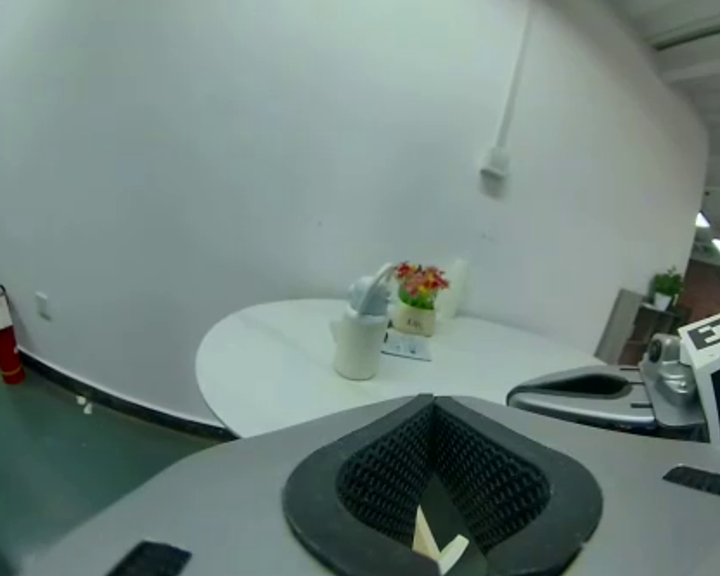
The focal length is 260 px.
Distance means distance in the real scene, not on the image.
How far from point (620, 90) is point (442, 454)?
1.66 m

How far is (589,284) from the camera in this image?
0.94m

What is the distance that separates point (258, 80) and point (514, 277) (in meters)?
1.13

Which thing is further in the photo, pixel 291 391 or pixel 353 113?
pixel 353 113

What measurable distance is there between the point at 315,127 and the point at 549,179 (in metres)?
0.88

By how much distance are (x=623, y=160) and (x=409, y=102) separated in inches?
43.54

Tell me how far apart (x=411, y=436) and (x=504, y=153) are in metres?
0.95

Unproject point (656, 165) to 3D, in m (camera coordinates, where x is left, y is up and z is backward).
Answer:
(-1.598, 0.684, -0.765)

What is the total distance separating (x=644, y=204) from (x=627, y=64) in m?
0.79

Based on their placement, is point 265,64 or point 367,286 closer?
point 367,286

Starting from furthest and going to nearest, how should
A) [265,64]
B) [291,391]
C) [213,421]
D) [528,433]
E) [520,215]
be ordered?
[213,421]
[520,215]
[265,64]
[291,391]
[528,433]

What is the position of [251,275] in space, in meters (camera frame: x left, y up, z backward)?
(0.349, 0.036, -0.851)

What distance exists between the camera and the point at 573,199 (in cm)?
81.9

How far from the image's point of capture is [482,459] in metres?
0.07

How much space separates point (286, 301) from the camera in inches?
29.49

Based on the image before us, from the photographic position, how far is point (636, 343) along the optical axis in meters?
0.96

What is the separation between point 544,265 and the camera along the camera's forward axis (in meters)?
0.89

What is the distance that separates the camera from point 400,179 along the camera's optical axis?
2.577 feet

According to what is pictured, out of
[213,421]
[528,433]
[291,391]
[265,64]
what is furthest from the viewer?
[213,421]

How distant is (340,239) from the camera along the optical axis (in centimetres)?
83.3

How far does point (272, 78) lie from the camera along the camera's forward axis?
676 mm

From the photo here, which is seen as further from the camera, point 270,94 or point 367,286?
point 270,94

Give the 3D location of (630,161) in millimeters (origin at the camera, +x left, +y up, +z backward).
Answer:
(-1301, 630, -764)
